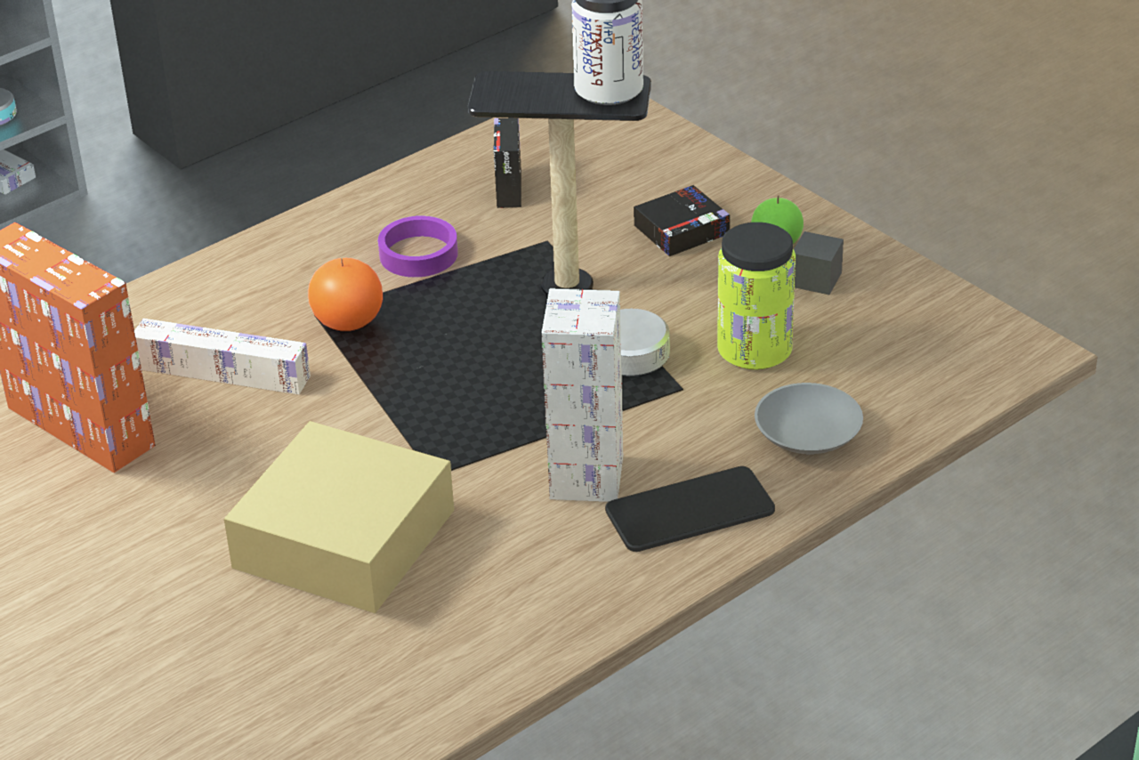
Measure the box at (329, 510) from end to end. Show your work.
Actual size ≈ 18.3 cm
Edges: (252, 486), (429, 542)
Size in the image = √((429 − 252)² + (542 − 486)²) = 186 px
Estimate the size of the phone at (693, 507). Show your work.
Actual size ≈ 15.9 cm
Edges: (615, 528), (763, 489)
Size in the image = √((763 − 615)² + (528 − 489)²) = 153 px
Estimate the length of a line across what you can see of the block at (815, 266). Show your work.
Actual size ≈ 6.5 cm
Edges: (811, 291), (822, 235)
Size in the image = √((822 − 811)² + (291 − 235)²) = 57 px
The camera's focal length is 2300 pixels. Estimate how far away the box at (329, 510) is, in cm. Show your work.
Depth = focal length × actual size / size in the image = 2300 × 18.3 / 186 = 226.3 cm
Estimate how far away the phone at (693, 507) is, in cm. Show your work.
Depth = focal length × actual size / size in the image = 2300 × 15.9 / 153 = 239.0 cm
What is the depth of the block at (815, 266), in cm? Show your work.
Depth = focal length × actual size / size in the image = 2300 × 6.5 / 57 = 262.3 cm
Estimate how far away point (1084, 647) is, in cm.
309.1
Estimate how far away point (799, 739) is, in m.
2.98
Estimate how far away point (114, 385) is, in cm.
234.7
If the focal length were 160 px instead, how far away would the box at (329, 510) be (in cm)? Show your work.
Depth = focal length × actual size / size in the image = 160 × 18.3 / 186 = 15.7 cm
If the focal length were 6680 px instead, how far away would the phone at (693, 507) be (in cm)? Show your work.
Depth = focal length × actual size / size in the image = 6680 × 15.9 / 153 = 694.2 cm
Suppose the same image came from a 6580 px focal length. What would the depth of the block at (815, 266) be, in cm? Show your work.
Depth = focal length × actual size / size in the image = 6580 × 6.5 / 57 = 750.4 cm
